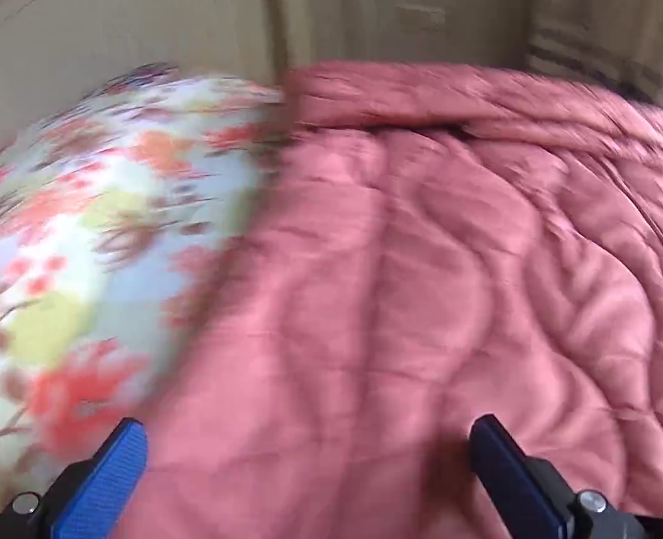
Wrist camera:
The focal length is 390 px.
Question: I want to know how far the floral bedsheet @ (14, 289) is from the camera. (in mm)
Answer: Approximately 191 millimetres

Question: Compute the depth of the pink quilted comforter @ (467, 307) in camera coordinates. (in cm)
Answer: Approximately 16.6 centimetres

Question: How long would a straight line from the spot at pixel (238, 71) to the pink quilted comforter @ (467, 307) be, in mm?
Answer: Approximately 1171 millimetres

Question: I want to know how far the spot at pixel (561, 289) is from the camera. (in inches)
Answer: Approximately 6.8 inches

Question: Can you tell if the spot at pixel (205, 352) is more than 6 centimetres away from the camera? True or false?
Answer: True

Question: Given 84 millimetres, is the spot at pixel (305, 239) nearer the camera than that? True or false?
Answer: False

